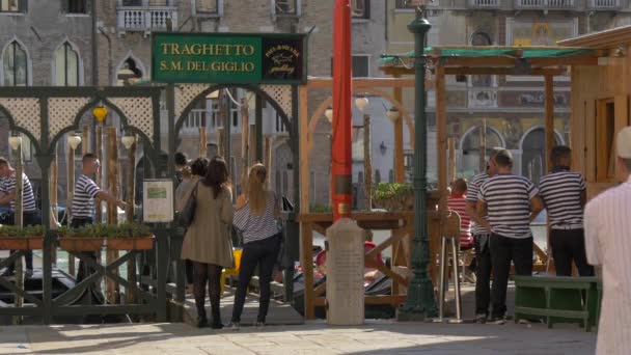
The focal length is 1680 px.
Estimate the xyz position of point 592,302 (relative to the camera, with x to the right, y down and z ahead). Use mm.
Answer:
(2313, 1046, 14094)

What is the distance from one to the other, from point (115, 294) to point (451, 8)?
38.5 metres

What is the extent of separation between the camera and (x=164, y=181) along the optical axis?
15.8m

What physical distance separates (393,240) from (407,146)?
35079 mm

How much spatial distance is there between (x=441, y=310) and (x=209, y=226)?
2327mm

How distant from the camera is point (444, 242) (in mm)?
15664

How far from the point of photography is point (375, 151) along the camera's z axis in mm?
54312

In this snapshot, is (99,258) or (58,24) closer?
(99,258)

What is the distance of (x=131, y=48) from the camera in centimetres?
5362

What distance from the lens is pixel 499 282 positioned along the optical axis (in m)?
15.0

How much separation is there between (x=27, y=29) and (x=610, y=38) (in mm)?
38267

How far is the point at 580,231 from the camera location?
1491 cm

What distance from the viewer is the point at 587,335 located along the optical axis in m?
13.6

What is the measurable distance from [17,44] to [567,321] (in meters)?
40.4

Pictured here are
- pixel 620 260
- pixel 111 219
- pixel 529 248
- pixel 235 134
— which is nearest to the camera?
pixel 620 260

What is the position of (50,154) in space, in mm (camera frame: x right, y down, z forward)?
(-2488, -219, 15812)

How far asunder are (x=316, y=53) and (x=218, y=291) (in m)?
40.2

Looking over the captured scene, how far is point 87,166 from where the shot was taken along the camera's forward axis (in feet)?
60.0

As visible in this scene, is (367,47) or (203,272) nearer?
(203,272)

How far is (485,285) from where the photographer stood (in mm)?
15445

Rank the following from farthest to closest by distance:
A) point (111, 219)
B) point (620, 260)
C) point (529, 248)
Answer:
point (111, 219)
point (529, 248)
point (620, 260)

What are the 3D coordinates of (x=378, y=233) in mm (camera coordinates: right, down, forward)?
(1537, 1359, 41250)
